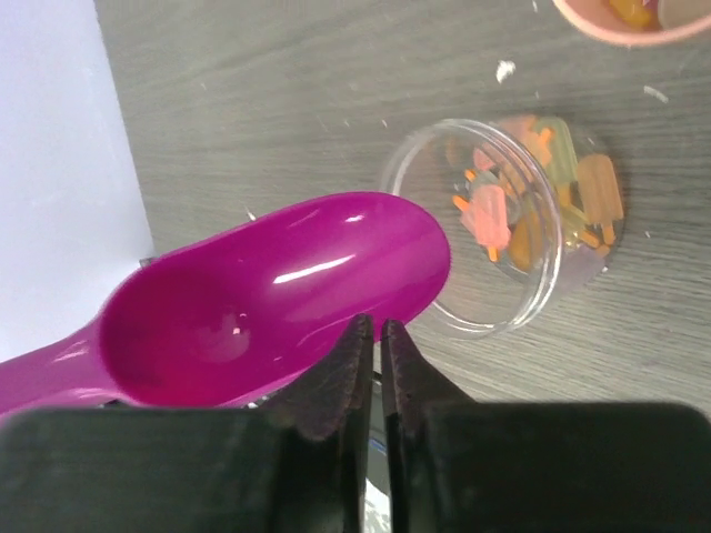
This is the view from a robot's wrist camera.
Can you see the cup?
yes
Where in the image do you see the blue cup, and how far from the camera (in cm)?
I don't see a blue cup.
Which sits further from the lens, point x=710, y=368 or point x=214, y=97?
point x=214, y=97
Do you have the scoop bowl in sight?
yes
